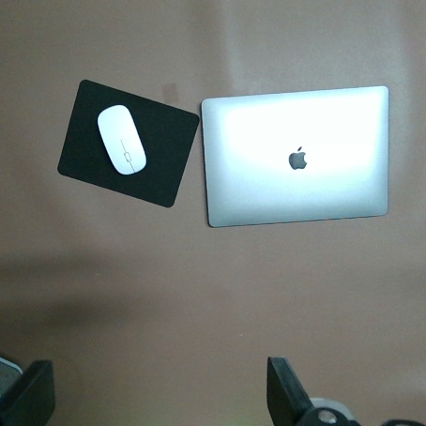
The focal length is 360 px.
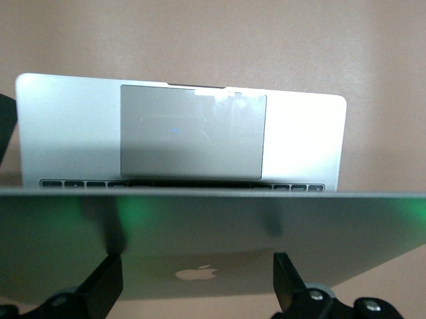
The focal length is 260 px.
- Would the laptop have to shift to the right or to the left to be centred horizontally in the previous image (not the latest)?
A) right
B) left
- B)
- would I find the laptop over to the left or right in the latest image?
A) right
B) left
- B)
